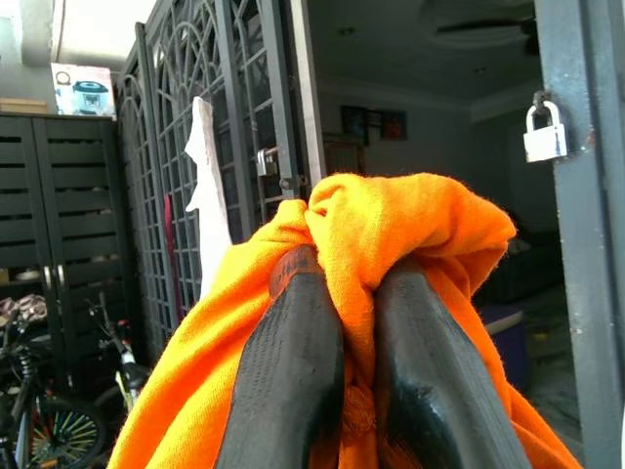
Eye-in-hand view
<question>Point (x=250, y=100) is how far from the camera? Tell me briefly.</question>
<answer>Point (x=250, y=100) is at a depth of 1188 millimetres.</answer>
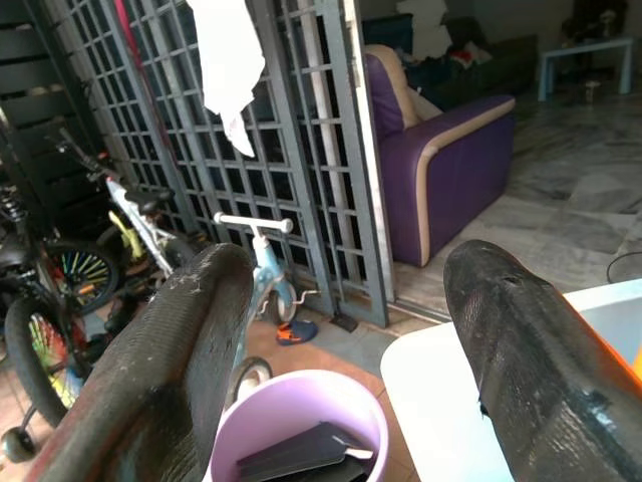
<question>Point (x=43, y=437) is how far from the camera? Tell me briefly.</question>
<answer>Point (x=43, y=437) is at a depth of 1244 millimetres.</answer>
